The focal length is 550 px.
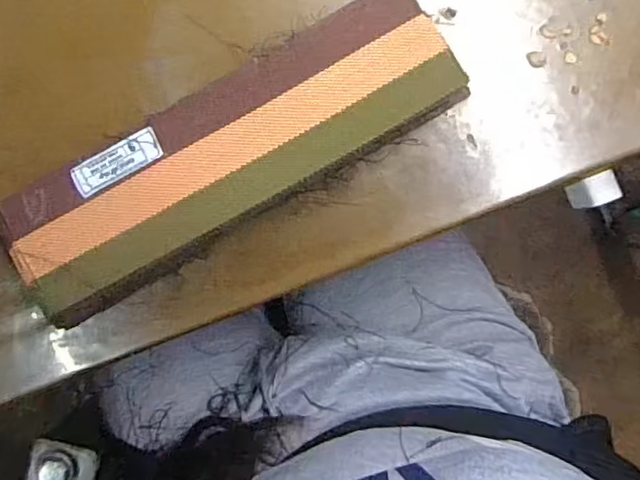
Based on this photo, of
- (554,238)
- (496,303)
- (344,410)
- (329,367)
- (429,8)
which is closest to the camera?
(429,8)

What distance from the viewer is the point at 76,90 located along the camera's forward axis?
14.88 inches

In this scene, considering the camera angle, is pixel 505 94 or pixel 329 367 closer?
pixel 505 94

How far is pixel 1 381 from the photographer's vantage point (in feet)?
1.24

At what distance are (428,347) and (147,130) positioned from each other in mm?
281

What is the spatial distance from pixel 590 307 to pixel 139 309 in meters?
1.03

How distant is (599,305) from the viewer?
1.16 metres

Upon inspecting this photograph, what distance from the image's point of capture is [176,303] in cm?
37.8

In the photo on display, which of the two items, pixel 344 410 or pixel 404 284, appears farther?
pixel 404 284

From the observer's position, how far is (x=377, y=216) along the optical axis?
0.38 metres

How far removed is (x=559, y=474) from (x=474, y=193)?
17.8cm

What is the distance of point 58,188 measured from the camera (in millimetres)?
335

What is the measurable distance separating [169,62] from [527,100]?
245 mm

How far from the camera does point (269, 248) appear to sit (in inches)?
14.72

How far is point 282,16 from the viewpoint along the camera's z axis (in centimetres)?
36.9

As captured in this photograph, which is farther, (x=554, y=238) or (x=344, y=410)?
(x=554, y=238)

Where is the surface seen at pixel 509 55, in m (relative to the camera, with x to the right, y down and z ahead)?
(0.127, -0.125, 0.376)

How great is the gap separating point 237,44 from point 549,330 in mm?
956

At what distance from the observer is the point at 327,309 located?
515 mm

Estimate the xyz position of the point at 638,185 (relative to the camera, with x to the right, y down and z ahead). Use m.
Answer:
(0.629, -0.109, 1.129)

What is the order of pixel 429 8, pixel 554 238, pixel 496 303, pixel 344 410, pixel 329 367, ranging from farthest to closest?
pixel 554 238 → pixel 496 303 → pixel 329 367 → pixel 344 410 → pixel 429 8

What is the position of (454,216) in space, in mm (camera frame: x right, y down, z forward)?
(90, -16, 378)

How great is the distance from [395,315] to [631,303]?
87.9 centimetres
